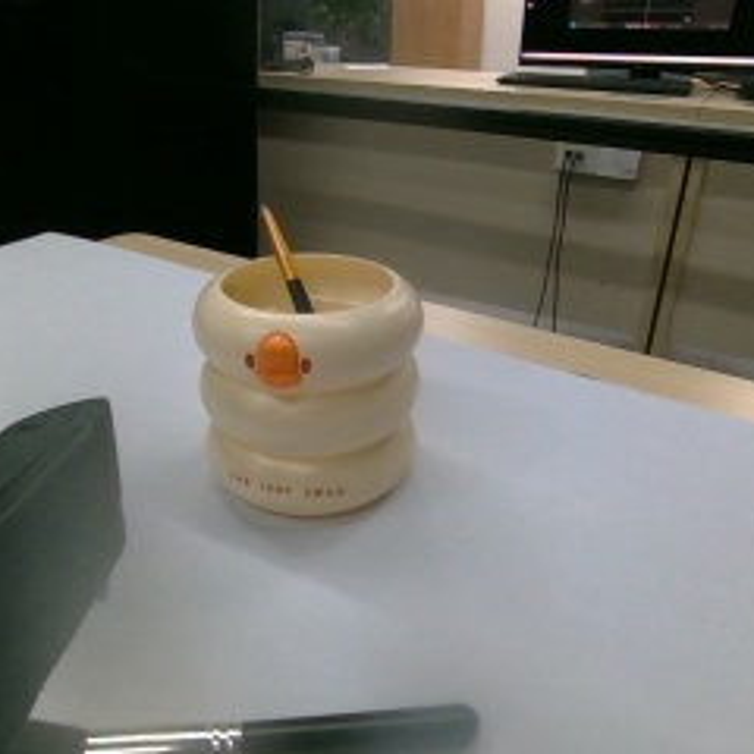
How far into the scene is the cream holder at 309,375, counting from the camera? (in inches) 10.6 inches.
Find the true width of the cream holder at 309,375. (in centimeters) 9.6 centimeters.
